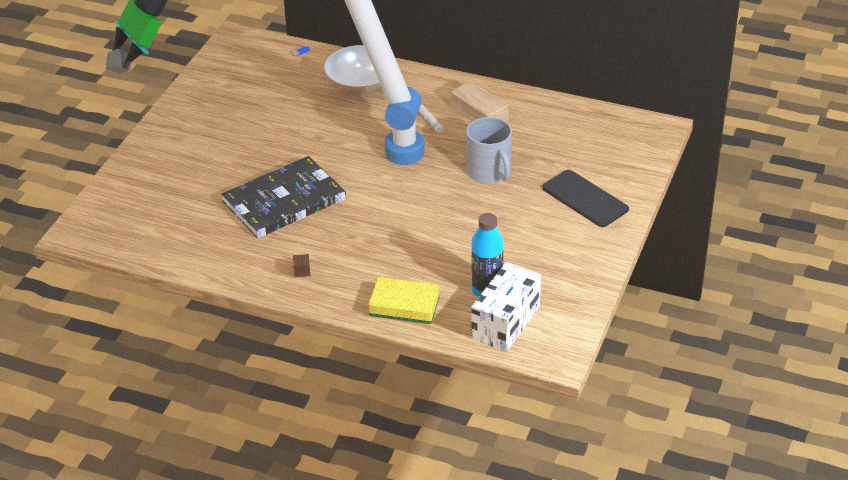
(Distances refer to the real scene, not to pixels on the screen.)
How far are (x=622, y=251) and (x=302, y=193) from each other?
0.58 m

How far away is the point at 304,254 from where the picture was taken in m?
2.76

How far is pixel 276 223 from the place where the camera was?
284.2 centimetres

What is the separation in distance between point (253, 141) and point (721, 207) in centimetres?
145.1

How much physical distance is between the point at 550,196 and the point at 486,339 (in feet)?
1.30

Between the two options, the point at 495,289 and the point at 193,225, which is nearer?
the point at 495,289

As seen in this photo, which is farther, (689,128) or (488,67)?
(488,67)

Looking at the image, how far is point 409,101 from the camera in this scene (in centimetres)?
291.1

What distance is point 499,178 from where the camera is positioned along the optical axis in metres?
2.93

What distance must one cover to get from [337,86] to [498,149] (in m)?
0.41

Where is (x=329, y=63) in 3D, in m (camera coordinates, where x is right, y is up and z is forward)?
(-0.186, 0.348, 3.169)

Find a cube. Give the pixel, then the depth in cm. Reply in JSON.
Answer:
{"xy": [117, 61], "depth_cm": 298.2}

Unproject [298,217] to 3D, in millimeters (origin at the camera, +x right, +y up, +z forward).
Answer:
(-224, 40, 2867)

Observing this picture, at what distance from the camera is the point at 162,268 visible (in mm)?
2782

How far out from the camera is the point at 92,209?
114.34 inches

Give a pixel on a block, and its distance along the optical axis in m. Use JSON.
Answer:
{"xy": [477, 103], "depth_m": 3.053}

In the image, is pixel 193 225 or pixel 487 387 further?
pixel 487 387

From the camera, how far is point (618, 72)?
3435mm

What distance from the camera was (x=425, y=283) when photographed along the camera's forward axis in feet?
8.85
